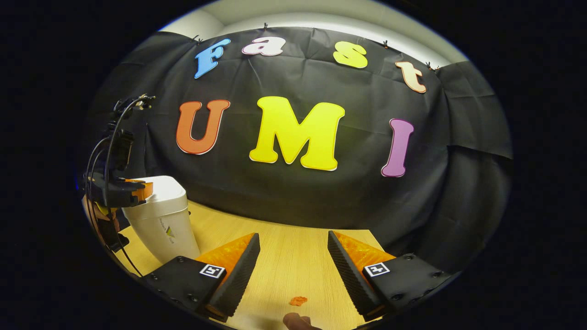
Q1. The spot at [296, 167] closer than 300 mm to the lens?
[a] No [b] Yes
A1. [a] No

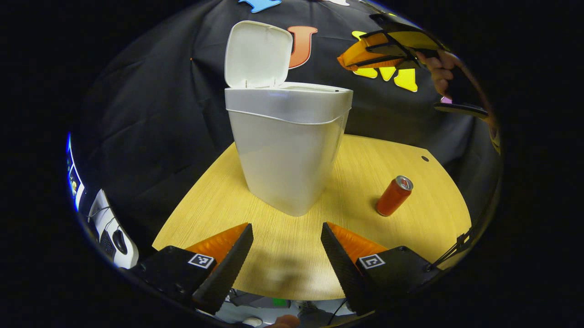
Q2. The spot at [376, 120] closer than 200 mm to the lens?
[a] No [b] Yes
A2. [a] No

